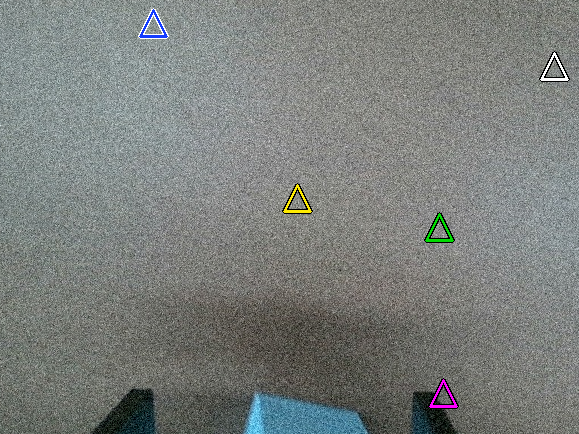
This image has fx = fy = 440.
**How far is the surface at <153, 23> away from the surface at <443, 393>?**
0.261 m

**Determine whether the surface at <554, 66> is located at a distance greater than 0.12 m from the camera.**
yes

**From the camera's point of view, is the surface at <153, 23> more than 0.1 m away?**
yes

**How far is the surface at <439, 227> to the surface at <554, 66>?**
0.118 m

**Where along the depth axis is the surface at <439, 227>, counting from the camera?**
0.249 m

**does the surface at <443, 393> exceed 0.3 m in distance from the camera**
no

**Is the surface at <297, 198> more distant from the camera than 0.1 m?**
yes

